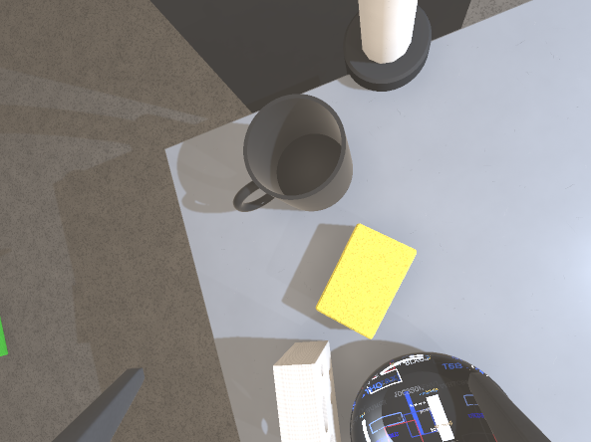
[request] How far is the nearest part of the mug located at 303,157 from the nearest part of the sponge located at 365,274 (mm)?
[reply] 37
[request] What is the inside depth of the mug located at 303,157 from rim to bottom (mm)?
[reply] 84
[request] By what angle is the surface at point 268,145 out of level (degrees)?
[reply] 89
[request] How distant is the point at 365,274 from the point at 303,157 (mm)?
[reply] 151
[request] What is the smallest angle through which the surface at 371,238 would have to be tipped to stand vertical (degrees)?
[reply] 90
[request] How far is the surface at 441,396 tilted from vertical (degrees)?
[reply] 90
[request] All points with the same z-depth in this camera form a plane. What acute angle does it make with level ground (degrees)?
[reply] 16
